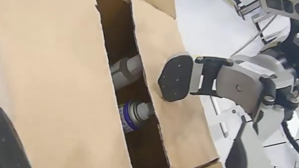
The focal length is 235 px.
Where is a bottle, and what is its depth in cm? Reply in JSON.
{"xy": [125, 69], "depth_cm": 34.0}
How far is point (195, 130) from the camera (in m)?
0.323
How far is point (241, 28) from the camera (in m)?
4.486
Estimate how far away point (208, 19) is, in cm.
325.6
